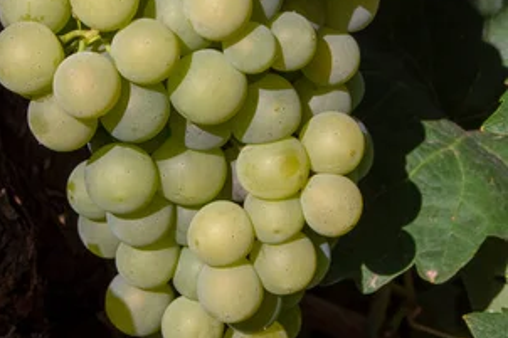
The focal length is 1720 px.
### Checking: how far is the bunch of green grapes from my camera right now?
16.5 inches

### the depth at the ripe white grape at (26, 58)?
16.4 inches

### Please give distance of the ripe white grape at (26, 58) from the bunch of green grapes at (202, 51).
1.7 inches

